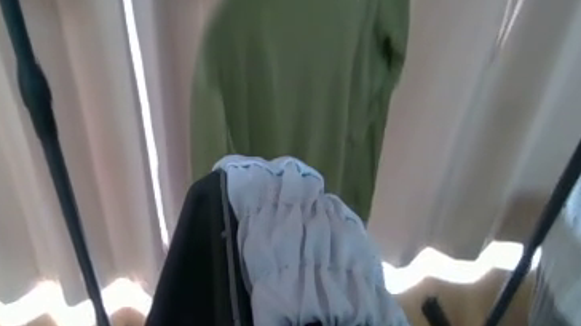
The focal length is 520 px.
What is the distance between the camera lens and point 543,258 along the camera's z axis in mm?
1065

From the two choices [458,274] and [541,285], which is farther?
[458,274]

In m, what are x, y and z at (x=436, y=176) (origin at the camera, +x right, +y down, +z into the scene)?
(0.323, 0.034, 1.250)

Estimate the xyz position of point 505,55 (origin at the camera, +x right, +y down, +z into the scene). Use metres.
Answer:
(0.396, -0.200, 1.081)

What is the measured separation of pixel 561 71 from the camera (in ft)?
3.72

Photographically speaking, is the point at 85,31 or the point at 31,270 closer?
the point at 85,31

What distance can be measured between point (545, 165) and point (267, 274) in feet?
4.33

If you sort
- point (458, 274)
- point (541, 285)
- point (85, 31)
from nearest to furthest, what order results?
point (85, 31)
point (541, 285)
point (458, 274)

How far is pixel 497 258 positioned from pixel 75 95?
46.32 inches

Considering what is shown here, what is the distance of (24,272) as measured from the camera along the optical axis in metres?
1.13

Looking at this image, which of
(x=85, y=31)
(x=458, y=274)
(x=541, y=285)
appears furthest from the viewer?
(x=458, y=274)

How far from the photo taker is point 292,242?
0.12 metres

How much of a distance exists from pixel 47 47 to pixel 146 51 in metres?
0.16

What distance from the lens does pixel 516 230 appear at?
1.45 metres

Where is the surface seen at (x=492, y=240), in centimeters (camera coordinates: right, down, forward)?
(52.2, 20.8, 145.7)

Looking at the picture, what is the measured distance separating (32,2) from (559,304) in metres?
1.05

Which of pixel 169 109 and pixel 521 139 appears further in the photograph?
pixel 521 139

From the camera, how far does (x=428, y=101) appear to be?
1.11 metres

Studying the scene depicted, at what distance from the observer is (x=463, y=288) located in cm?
143.2

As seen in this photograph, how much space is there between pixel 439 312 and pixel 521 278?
0.36 metres

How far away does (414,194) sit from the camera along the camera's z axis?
127.4cm

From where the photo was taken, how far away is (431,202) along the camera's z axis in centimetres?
130.1

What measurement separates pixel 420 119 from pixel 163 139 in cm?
52.9
